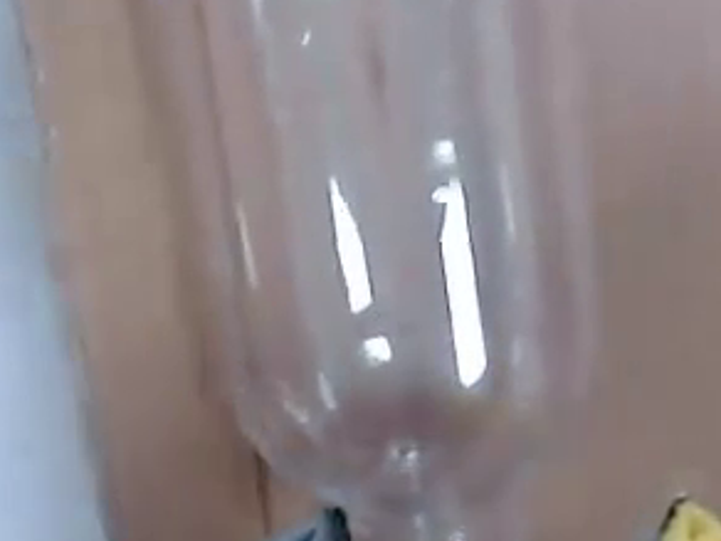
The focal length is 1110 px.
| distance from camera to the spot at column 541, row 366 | 155mm |
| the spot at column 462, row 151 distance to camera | 152mm |
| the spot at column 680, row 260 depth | 153mm |
